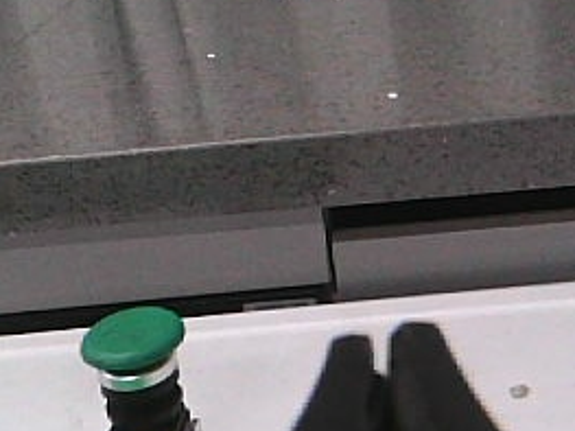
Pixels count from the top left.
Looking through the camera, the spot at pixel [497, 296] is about 55.7 cm away.
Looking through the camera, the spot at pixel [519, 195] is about 55.9 cm away.
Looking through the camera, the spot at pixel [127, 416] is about 41.7 cm away.
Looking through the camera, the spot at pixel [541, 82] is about 56.2 cm away.
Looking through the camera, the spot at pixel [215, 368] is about 53.4 cm away.
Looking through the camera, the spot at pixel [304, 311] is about 57.1 cm away.
